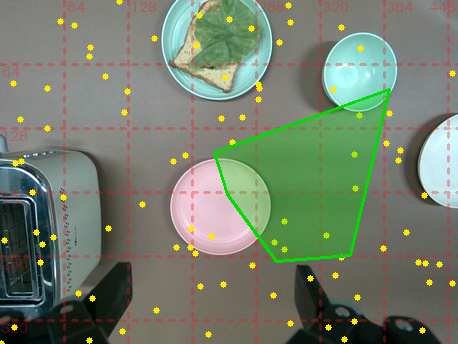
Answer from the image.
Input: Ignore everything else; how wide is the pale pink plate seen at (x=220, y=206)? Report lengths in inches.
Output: 8.0
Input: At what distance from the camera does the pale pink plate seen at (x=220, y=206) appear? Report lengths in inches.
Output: 22.4
